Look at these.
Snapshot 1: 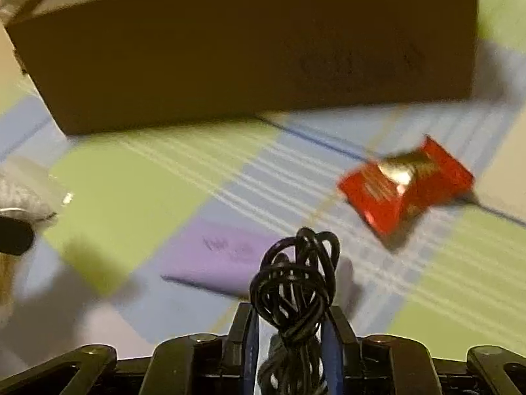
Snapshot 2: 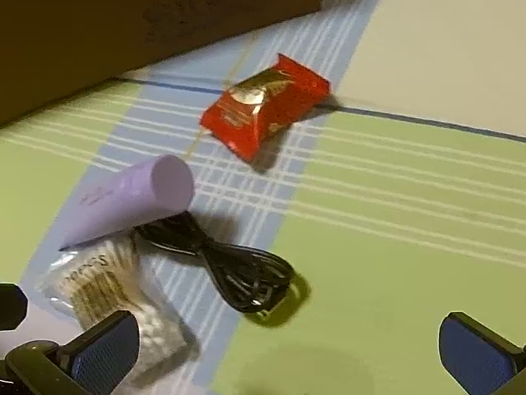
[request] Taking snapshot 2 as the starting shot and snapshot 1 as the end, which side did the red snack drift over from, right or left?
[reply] Left
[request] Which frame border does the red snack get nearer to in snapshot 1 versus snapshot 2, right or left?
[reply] Right
